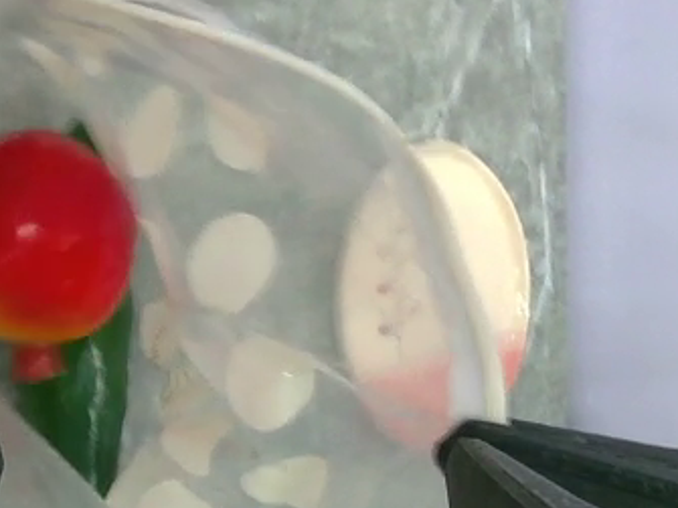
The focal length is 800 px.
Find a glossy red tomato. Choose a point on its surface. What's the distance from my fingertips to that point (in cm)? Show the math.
Where the fingertips would meet: pixel (220, 451), depth ≈ 14.9 cm
Glossy red tomato: pixel (33, 235), depth ≈ 27.9 cm
Forward = object depth − fingertip depth = 27.9 − 14.9 = 13.0 cm
Right of the fingertips ≈ -7.1 cm
Down from the fingertips ≈ -6.1 cm
Distance = √(forward² + right² + down²) = √(13.0² + (-7.1)² + (-6.1)²) = 16.0 cm
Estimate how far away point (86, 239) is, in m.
0.29
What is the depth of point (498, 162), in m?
0.59
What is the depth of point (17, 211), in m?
0.28
